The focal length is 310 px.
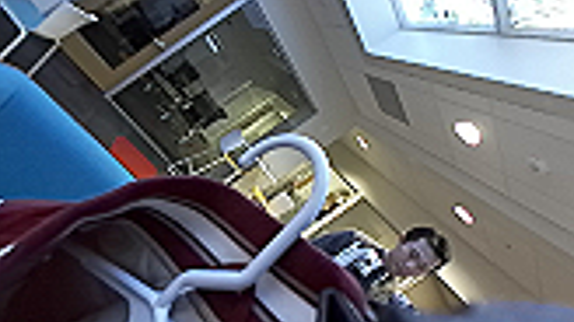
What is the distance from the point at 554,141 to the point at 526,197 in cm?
66.4

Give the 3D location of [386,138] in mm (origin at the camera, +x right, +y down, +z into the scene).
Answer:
(1137, -258, 3588)

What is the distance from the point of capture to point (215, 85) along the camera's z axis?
3.701 metres

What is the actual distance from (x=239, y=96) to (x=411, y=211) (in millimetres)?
2681

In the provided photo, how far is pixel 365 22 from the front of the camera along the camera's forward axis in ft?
9.328

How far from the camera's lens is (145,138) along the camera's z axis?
352.5cm

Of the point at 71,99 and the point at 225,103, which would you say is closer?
the point at 71,99

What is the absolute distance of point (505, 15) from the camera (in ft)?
6.958

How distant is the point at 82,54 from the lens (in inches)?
123.21

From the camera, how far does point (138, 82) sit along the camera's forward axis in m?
3.481

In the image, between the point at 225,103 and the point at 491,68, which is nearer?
the point at 491,68

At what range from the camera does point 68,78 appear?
2.824 m

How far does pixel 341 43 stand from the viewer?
128.40 inches

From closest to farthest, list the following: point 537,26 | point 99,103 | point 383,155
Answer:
point 537,26, point 99,103, point 383,155

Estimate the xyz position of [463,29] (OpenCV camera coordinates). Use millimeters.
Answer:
(1373, -1020, 2458)

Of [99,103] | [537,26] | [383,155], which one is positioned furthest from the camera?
[383,155]

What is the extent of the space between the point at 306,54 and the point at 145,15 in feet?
5.613

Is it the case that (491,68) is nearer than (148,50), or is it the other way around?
(491,68)

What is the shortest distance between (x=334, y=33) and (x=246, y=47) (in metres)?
1.000

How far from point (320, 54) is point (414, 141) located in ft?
4.620

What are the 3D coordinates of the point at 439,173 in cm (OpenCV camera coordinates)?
(144.7, 11.7, 297.9)

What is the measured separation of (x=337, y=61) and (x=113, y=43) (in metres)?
2.370

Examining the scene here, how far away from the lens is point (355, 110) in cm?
394.8
